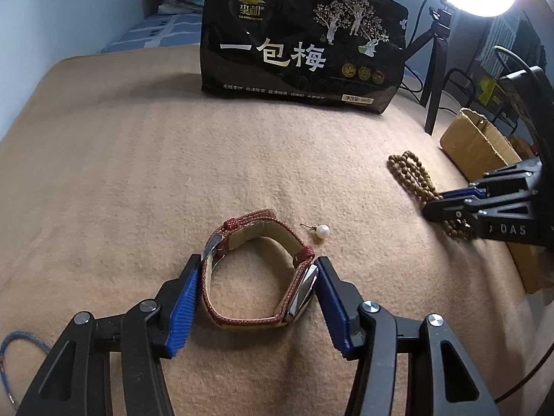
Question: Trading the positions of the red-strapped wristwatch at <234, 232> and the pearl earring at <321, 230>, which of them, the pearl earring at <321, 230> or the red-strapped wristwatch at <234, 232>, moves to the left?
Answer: the pearl earring

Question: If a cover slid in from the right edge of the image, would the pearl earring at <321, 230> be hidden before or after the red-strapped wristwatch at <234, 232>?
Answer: before

